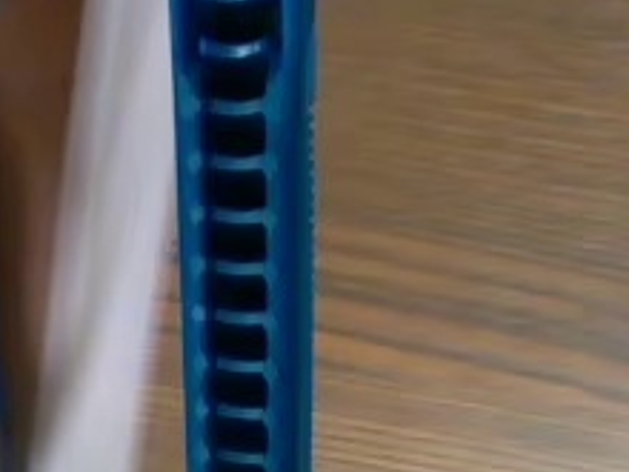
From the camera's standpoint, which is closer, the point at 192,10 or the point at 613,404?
the point at 192,10

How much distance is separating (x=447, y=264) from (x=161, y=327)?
0.243 ft

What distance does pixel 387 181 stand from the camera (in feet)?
0.769

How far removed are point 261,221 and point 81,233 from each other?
2.91 inches

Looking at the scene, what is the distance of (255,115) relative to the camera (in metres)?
0.077

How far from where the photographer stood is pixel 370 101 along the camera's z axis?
23.3cm

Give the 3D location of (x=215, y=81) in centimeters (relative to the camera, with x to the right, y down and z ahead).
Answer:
(-0.8, -1.3, 7.8)

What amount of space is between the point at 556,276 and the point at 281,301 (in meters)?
0.165

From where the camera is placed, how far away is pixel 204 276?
0.081 m

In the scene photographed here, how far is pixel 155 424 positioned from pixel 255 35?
7.12 inches

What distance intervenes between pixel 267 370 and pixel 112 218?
0.087m

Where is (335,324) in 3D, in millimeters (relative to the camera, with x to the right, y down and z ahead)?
(5, 23, 237)

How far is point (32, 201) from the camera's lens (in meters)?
0.235

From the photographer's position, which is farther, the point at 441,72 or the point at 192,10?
the point at 441,72

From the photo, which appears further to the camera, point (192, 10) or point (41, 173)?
point (41, 173)

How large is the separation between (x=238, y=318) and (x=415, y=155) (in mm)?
158

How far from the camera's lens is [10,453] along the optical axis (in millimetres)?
241

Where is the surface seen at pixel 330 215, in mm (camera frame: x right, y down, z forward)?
(3, -5, 235)

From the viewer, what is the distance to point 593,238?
0.768 feet

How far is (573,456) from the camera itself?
238 mm

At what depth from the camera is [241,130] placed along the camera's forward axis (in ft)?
0.258
